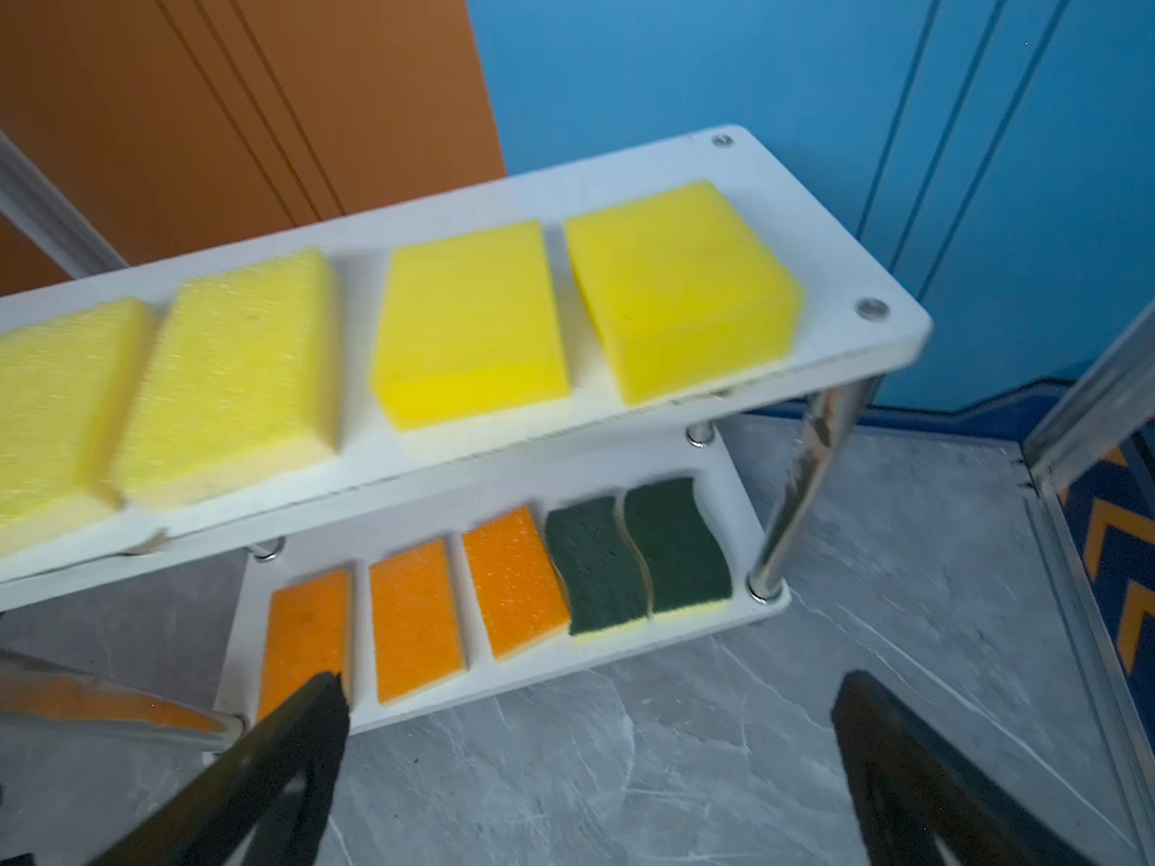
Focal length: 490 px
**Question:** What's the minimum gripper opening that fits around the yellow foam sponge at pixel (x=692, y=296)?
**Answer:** ~7.1 cm

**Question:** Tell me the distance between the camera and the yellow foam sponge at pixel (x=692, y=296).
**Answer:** ~17.3 cm

